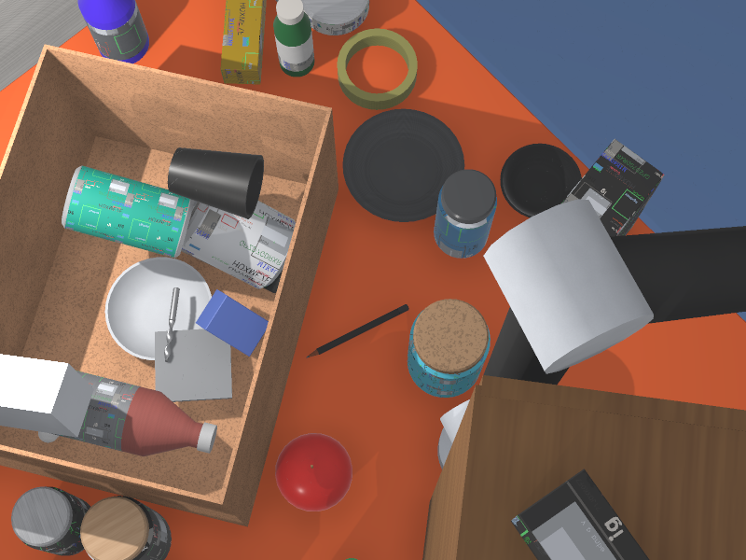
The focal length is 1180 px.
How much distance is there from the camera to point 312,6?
141.2 cm

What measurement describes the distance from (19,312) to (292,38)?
0.429 m

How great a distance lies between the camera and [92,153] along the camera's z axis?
139.2 cm

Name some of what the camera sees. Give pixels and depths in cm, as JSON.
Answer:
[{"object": "can", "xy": [127, 212], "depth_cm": 117.4}]

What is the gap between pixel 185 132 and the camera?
51.80 inches

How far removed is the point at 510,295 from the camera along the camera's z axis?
0.673 meters

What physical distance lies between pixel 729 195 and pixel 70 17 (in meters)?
1.233

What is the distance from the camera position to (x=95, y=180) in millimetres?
1175

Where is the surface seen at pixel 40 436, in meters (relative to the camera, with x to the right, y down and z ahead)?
(-0.360, 0.169, 1.276)

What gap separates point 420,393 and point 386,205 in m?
0.221

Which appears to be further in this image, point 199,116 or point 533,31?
point 533,31

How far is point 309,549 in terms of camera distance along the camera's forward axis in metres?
1.261

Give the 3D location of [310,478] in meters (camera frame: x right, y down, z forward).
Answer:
(-0.064, 0.203, 1.209)

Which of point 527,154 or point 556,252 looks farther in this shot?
point 527,154

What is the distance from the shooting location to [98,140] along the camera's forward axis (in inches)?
54.98

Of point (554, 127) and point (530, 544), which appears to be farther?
point (554, 127)

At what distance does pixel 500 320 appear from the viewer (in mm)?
1334

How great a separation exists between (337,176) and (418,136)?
0.394ft
